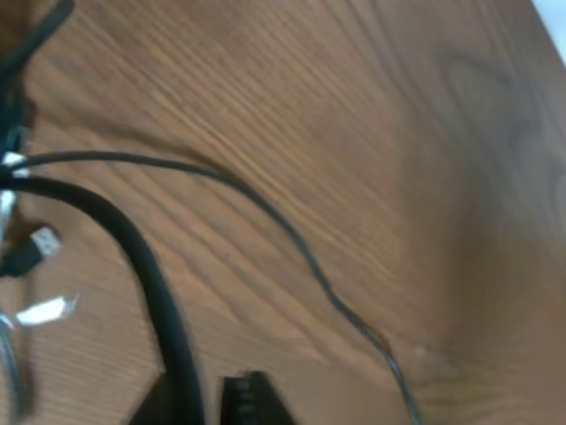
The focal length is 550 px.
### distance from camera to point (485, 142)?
0.494m.

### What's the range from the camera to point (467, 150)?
0.478m.

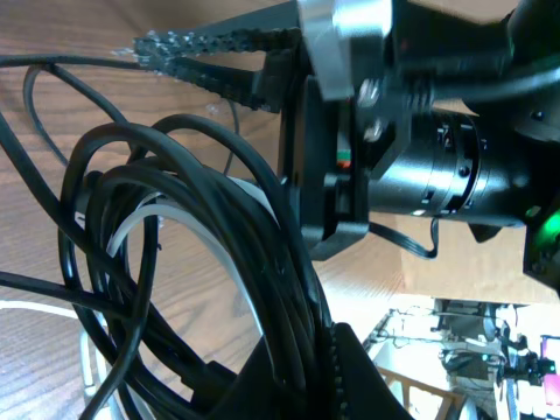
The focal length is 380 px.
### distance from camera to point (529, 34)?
0.143m.

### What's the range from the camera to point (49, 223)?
0.336m.

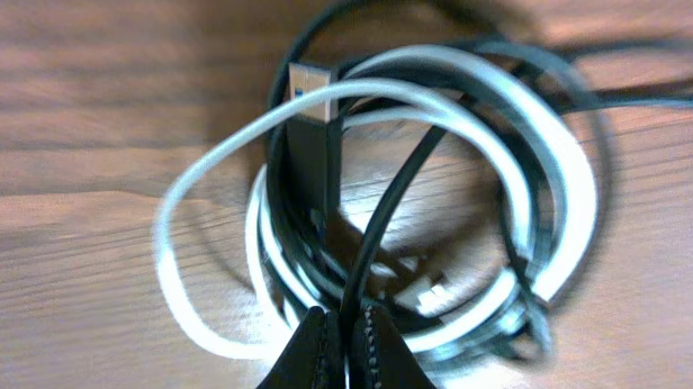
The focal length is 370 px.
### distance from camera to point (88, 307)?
0.136m.

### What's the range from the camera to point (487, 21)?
0.117m.

